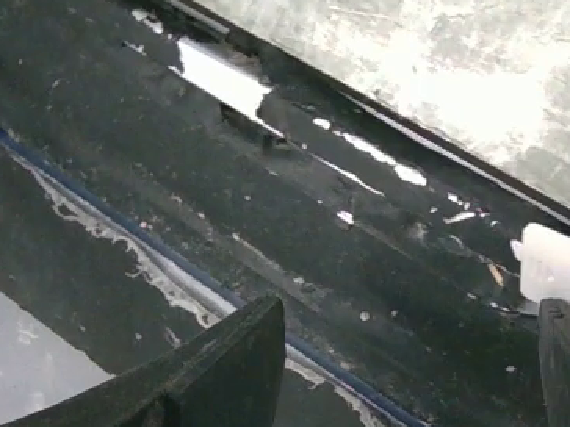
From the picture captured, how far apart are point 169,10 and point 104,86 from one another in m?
0.033

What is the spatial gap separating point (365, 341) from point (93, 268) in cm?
9.5

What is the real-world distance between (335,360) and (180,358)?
0.081 metres

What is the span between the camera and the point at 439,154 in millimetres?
150

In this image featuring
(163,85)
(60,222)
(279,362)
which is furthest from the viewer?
(60,222)

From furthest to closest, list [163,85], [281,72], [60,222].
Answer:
[60,222] > [163,85] > [281,72]

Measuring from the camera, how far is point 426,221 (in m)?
0.155

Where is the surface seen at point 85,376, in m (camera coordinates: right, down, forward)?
(-0.066, 0.055, 0.249)

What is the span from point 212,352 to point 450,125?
0.072 metres

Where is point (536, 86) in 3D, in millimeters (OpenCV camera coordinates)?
(51, -26, 132)

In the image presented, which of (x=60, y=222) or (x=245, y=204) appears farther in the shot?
(x=60, y=222)

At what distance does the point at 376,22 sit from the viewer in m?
0.150

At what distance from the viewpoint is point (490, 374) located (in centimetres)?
15.6

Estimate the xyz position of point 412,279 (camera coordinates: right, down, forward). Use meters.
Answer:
(0.031, 0.016, 0.162)

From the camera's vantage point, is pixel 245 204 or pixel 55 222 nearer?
pixel 245 204

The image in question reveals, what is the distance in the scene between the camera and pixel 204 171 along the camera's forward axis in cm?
19.2

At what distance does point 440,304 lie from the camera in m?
0.159

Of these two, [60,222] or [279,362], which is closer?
[279,362]

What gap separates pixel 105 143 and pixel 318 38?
0.266 ft

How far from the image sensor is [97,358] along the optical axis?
9.50 inches

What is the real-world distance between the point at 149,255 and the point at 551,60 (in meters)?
0.129

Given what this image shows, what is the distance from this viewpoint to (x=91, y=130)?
0.705 feet

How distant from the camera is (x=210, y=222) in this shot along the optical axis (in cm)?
19.8
